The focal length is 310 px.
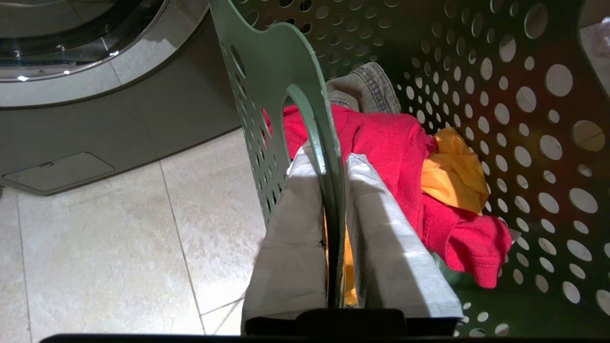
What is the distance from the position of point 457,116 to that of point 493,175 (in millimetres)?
53

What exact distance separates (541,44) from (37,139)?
0.51 m

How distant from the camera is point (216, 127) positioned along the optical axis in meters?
0.56

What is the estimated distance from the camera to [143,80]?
376 mm

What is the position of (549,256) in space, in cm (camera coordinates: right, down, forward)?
(15.7, 5.2, 19.8)

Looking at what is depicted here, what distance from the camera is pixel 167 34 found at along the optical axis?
0.33 meters

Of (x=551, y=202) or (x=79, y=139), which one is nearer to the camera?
(x=551, y=202)

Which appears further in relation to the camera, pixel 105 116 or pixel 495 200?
pixel 105 116

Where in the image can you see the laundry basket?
[281,62]

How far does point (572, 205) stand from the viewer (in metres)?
0.17

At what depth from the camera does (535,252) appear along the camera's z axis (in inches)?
8.17

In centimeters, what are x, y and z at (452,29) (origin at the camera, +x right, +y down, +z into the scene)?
(10.6, -10.5, 22.2)

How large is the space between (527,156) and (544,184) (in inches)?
0.76

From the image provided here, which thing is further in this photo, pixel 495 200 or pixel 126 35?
pixel 126 35

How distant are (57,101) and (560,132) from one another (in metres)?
0.46

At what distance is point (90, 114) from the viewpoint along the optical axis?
38.6 centimetres

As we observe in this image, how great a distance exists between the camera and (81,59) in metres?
0.32

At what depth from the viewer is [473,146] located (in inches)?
9.25
